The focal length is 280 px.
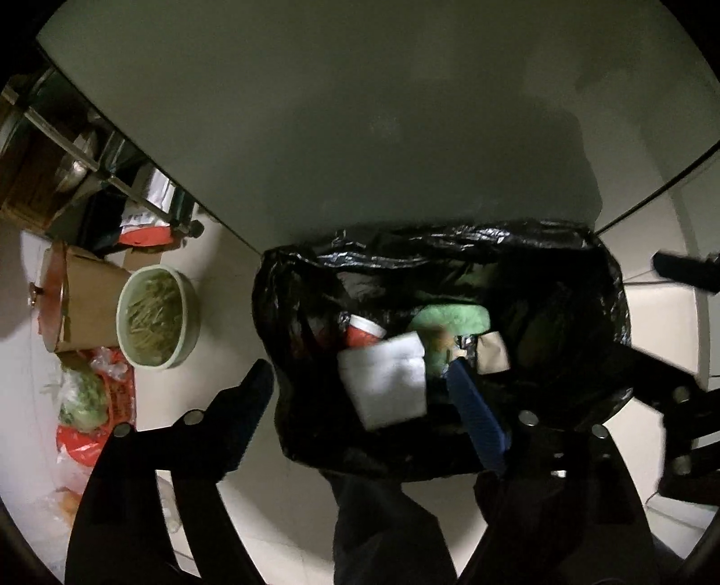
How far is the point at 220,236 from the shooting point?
692 millimetres

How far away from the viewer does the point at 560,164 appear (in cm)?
12.8

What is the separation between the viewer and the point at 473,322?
21.62 inches

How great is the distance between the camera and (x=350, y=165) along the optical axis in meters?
0.15

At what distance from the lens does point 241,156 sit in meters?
0.13

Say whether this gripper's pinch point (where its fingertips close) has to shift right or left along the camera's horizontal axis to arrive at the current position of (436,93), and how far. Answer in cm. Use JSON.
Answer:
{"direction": "right", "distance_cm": 3.3}

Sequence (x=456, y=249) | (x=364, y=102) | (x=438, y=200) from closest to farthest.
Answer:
(x=364, y=102)
(x=438, y=200)
(x=456, y=249)

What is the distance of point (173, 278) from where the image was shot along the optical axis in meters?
0.61

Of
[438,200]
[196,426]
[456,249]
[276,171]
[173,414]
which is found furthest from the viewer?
[173,414]

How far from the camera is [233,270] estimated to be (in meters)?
0.67

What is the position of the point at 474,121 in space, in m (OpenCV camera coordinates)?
(0.055, -0.084, 0.109)

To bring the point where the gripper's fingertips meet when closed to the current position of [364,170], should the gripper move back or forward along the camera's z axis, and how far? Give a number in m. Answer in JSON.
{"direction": "forward", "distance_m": 0.025}

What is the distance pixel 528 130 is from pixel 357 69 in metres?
0.09

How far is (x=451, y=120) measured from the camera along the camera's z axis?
0.11 metres

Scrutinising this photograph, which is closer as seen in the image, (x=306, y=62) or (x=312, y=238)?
(x=306, y=62)

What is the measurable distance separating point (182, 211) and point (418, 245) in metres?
0.71

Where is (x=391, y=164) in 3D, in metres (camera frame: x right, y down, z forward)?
(0.017, -0.075, 0.150)

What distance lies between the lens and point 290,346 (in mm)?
250

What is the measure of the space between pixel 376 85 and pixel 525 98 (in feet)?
0.23

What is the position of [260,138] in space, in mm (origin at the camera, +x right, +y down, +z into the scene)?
(-52, -80, 120)

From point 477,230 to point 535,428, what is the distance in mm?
194

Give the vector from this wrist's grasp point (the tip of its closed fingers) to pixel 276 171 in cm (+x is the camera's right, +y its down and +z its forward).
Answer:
(-5.2, -10.8, 2.0)

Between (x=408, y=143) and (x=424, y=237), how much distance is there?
0.11 metres

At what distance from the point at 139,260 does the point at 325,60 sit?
3.031 feet

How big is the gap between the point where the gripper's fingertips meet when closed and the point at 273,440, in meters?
0.58

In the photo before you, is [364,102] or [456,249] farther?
[456,249]

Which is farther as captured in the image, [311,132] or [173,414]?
[173,414]
